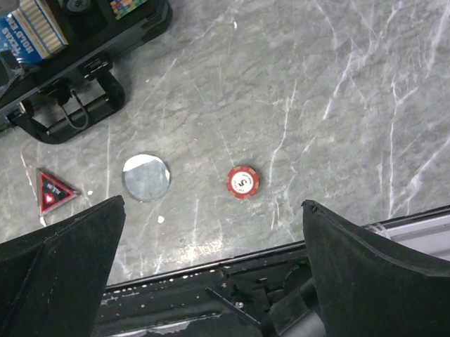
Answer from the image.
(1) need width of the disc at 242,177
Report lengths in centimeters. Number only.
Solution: 3.8
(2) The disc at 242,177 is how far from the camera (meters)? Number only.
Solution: 0.370
